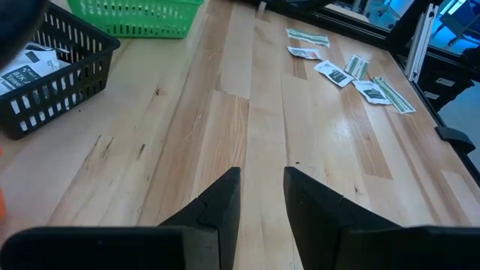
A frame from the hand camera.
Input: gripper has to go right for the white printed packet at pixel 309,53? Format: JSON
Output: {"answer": true}
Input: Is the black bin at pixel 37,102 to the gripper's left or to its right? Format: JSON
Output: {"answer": "left"}
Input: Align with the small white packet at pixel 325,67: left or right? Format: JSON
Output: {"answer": "right"}
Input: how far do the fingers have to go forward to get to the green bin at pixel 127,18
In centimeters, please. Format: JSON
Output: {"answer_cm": 21.9}
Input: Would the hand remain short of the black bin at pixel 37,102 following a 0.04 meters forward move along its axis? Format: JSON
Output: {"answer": true}
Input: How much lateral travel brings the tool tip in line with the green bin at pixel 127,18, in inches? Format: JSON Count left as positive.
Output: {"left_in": 5.7}
